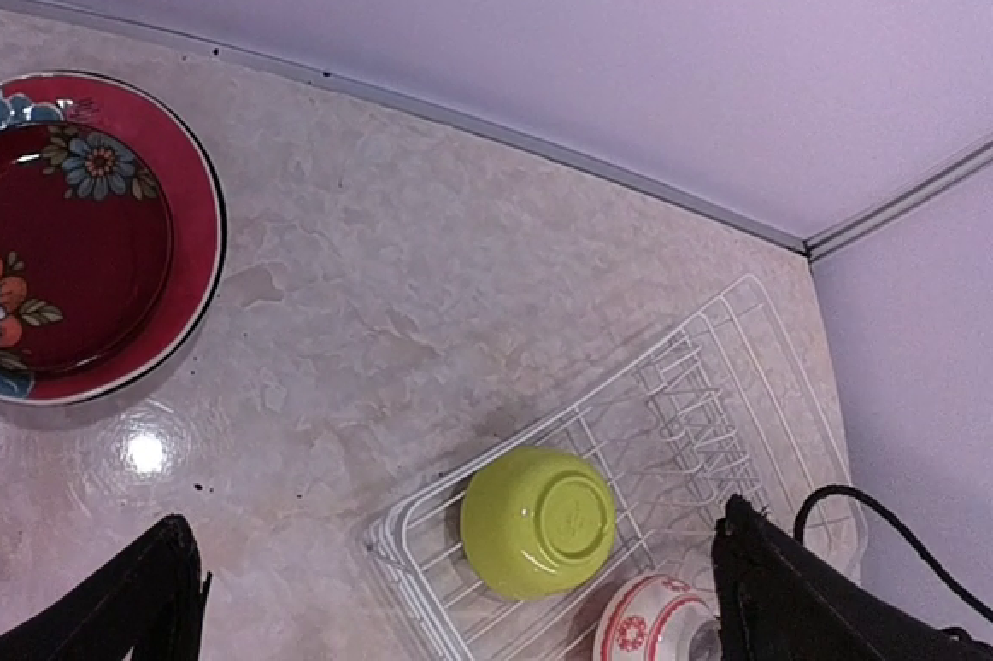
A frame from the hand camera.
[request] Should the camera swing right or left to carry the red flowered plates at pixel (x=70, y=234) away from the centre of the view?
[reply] Right.
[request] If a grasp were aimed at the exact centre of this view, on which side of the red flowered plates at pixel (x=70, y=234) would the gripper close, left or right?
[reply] Right.
